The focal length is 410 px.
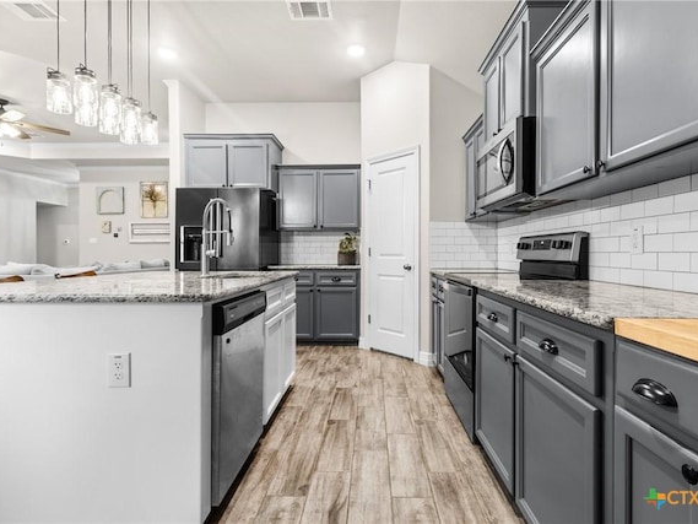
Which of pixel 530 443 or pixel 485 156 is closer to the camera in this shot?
pixel 530 443

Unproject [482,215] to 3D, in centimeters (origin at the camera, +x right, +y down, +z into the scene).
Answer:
(117, -41, 352)

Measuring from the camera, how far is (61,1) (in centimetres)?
335

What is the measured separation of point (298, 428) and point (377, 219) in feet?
8.35

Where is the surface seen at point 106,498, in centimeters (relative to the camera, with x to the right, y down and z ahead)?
(-88, 86, 150)

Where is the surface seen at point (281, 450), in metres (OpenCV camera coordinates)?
(-0.36, 1.02, 2.21)

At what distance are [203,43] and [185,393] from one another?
12.1 feet

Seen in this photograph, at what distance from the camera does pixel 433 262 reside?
4050 mm

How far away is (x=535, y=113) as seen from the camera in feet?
7.12

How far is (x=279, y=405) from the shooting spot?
9.33 feet

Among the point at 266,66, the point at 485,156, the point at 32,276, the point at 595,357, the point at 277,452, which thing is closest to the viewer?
the point at 595,357

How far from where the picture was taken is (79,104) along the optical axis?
2.40 metres

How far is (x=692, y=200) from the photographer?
4.93ft

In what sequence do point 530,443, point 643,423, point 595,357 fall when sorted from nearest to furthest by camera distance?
point 643,423
point 595,357
point 530,443

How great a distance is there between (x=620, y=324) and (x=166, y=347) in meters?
1.42

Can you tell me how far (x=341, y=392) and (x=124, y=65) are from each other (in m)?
4.26

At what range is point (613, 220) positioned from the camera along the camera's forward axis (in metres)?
2.00

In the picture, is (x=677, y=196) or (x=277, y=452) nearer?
(x=677, y=196)

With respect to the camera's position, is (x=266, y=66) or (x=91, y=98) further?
(x=266, y=66)

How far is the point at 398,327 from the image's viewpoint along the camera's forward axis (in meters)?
4.24

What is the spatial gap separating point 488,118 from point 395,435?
218 cm

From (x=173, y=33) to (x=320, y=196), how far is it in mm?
2276

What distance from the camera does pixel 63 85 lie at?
233 centimetres
